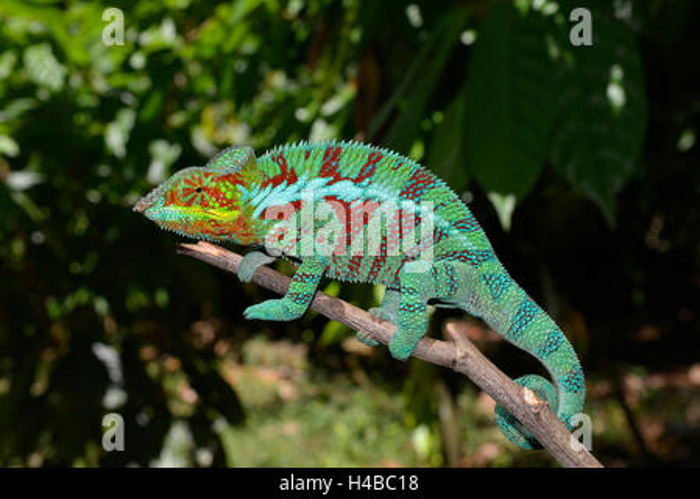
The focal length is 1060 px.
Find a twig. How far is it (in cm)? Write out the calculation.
Location: (434, 354)
Edge pixels: (181, 245), (599, 463)
Size in pixels = √((599 − 181)² + (463 − 245)²) = 471 px
Real size ≈ 26.0 cm
Depth = focal length × real size ÷ size in pixels = 1060 × 26.0 ÷ 471 = 58.5 cm
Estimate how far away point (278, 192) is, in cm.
60.4
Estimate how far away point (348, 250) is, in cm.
59.4
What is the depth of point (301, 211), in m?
0.599
